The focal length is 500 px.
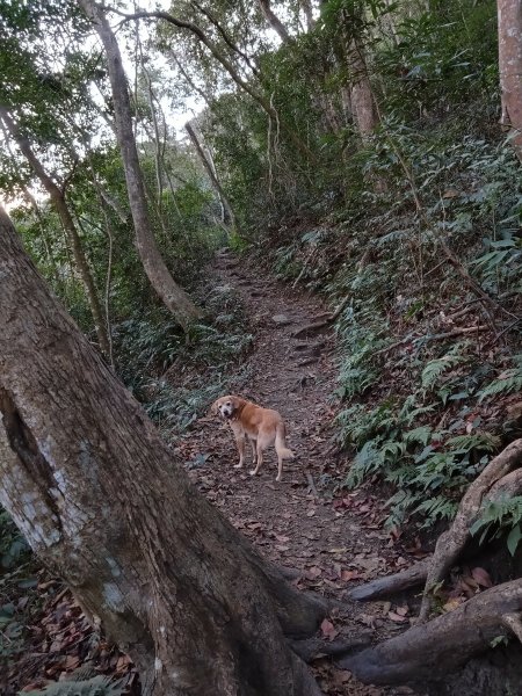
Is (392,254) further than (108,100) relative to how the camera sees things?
No

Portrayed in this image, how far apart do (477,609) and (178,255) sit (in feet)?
49.0

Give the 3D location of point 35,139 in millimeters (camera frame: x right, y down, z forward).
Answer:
(-4819, -4447, 10703)

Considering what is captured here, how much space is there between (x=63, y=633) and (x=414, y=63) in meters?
8.95

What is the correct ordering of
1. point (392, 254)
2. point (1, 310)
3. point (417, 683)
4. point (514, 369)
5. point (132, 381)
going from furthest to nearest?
point (132, 381)
point (392, 254)
point (514, 369)
point (417, 683)
point (1, 310)

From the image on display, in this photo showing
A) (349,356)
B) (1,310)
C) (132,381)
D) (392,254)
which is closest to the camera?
(1,310)

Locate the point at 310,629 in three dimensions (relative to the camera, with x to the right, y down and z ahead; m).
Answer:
(0.36, 2.07, 3.68)

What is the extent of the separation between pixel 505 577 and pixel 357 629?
119 cm

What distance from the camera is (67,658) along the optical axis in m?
3.79

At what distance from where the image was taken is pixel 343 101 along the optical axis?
16.6 metres

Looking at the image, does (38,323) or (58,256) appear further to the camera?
(58,256)

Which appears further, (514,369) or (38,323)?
(514,369)

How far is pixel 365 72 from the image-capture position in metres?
7.18

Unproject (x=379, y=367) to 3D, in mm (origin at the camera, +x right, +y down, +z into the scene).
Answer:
(1748, 281, 7367)

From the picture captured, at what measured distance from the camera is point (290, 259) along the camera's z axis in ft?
49.9

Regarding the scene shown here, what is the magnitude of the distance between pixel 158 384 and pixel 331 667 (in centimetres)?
889

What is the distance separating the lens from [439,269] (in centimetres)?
752

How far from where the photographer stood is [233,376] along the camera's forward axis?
34.6 ft

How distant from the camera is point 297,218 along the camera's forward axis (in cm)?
1633

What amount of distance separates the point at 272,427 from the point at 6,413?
417 cm

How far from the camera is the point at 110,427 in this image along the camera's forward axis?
273cm

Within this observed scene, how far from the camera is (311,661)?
356 cm

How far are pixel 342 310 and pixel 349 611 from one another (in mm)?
7530
